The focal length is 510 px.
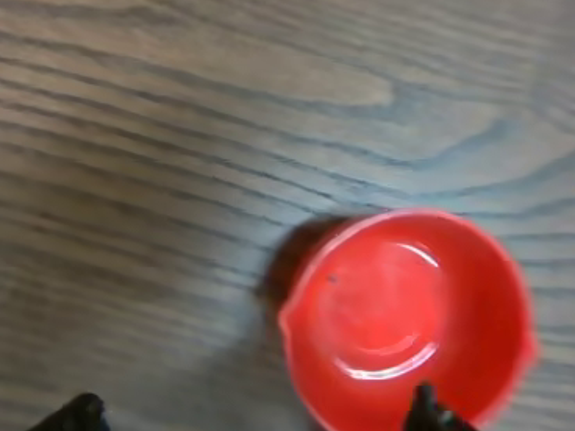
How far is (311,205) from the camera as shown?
0.161 meters

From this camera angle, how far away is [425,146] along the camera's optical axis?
16.8cm

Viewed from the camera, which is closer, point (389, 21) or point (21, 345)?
point (21, 345)

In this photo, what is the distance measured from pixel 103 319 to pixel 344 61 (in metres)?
0.111

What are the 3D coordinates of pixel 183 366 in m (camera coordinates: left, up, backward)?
(0.032, -0.046, -0.152)

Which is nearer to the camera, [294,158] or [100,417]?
[100,417]

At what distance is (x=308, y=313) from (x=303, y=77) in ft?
0.245

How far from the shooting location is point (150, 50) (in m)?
0.159

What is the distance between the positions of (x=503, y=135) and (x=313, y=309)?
0.286 feet

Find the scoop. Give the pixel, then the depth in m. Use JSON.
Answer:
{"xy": [403, 313], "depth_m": 0.152}

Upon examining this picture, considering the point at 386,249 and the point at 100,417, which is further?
the point at 386,249

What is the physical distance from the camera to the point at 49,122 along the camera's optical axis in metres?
0.153

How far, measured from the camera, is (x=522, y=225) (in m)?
0.170

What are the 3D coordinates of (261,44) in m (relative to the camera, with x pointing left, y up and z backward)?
(0.008, 0.054, -0.164)

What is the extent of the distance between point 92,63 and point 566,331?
0.573 feet

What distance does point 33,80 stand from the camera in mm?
154

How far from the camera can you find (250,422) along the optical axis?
15.3 centimetres

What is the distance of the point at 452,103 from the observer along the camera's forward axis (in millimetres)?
170
